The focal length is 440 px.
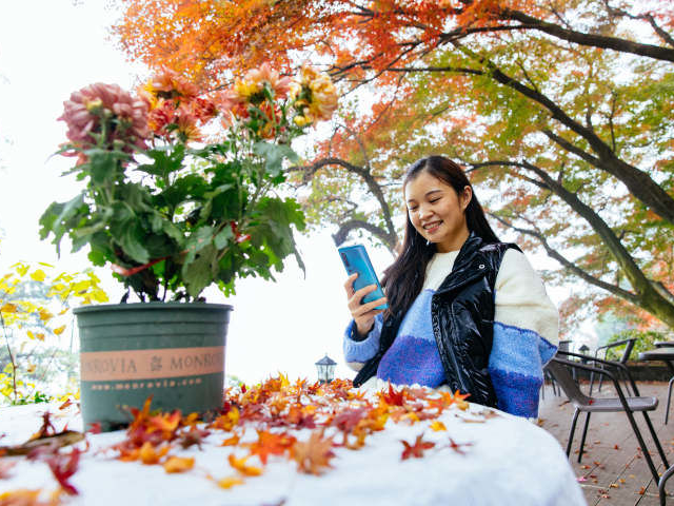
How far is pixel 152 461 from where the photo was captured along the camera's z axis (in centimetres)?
50

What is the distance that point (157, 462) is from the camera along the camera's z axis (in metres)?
0.51

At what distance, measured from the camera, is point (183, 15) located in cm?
450

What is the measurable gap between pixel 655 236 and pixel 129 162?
30.5 feet

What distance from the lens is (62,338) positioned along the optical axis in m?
2.77

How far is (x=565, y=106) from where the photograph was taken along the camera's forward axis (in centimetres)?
694

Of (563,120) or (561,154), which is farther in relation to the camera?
(561,154)

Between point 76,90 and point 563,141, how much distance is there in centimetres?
726

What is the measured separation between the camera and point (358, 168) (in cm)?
747

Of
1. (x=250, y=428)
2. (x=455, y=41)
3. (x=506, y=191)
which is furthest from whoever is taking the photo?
(x=506, y=191)

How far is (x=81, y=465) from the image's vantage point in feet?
1.71

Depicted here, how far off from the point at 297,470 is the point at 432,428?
0.90 feet

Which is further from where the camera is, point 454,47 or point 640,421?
point 454,47

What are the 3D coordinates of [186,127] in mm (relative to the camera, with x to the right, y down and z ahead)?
(-294, -247, 878)

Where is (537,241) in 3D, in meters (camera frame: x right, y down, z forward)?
(4.22, -0.23, 9.22)

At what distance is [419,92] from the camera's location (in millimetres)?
5998

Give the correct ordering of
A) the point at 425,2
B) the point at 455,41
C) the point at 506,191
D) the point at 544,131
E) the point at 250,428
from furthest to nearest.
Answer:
1. the point at 506,191
2. the point at 544,131
3. the point at 455,41
4. the point at 425,2
5. the point at 250,428

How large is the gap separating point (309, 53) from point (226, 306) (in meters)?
5.12

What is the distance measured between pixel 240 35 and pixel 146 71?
125 centimetres

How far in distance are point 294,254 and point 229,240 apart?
13 centimetres

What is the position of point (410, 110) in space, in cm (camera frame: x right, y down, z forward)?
(116, -226, 698)

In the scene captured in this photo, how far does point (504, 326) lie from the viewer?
135 cm

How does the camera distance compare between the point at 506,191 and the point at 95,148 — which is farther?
the point at 506,191
